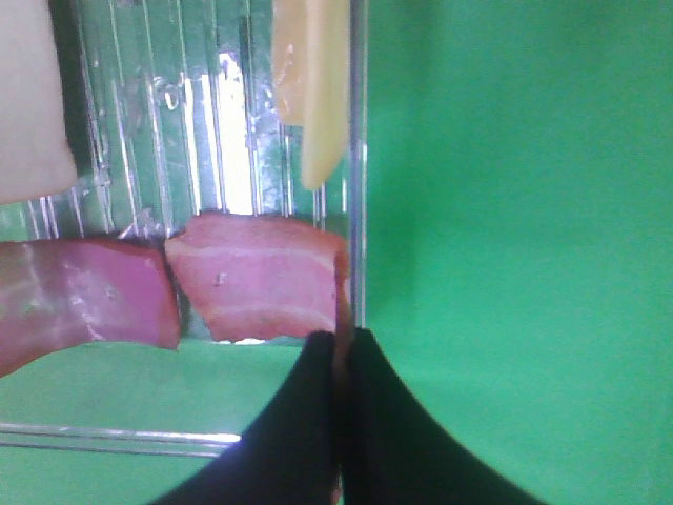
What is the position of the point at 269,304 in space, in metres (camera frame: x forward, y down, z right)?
(0.191, 0.026, -0.024)

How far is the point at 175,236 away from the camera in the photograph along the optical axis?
18.8 centimetres

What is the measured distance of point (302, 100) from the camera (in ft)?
0.55

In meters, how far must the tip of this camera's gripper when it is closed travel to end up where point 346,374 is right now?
0.02

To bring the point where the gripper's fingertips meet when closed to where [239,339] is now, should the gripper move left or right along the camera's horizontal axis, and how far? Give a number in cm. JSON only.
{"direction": "left", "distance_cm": 3.7}

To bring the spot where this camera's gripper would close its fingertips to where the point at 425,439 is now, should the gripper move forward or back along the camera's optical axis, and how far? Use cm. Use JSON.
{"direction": "back", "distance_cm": 4.4}

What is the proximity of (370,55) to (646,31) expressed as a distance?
8.2 centimetres

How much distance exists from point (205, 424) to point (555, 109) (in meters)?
0.15

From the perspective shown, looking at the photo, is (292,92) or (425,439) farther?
(292,92)

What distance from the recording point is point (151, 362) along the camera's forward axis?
19.4 cm

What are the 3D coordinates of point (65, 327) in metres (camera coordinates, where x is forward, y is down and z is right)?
(0.194, 0.034, -0.099)

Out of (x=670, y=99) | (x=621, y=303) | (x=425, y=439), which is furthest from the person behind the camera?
(x=621, y=303)

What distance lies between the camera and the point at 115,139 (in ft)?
0.60

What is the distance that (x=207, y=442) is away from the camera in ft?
0.53

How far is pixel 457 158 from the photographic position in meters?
0.18

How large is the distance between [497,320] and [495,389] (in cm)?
3.0

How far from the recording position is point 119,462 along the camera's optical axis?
234 mm

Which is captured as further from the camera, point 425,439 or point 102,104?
point 102,104

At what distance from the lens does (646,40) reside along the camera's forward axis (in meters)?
0.16

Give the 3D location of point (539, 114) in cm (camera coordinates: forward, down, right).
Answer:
(16.9, -3.8, 6.5)

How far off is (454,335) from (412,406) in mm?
117

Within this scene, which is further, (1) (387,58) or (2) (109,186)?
(2) (109,186)

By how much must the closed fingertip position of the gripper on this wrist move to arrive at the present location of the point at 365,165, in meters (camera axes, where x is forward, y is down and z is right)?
(0.056, -0.054, 0.009)

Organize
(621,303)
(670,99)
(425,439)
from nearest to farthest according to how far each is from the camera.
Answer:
(425,439)
(670,99)
(621,303)

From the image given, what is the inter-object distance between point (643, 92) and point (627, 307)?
74mm

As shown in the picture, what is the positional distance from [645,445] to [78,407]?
8.19 inches

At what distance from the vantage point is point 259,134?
177 mm
